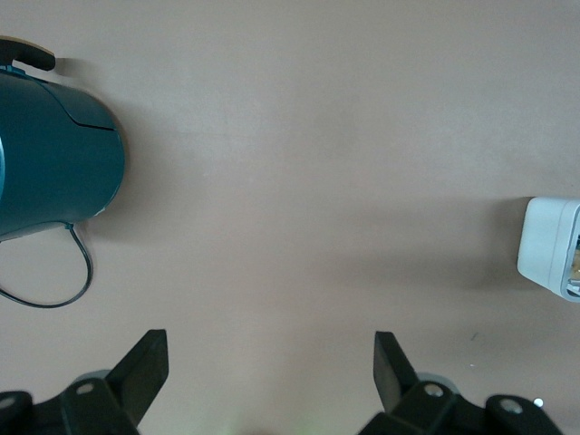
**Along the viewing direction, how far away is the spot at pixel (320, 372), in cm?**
Depth: 66.4 cm.

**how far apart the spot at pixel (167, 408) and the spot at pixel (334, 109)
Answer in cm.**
~64.5 cm

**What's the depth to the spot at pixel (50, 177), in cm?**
It's 42.9 cm away.

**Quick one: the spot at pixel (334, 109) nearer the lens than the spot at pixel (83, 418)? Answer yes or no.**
no

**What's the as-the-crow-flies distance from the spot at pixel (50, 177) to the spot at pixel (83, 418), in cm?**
About 43.0 cm apart.

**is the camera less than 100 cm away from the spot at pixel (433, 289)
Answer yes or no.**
yes

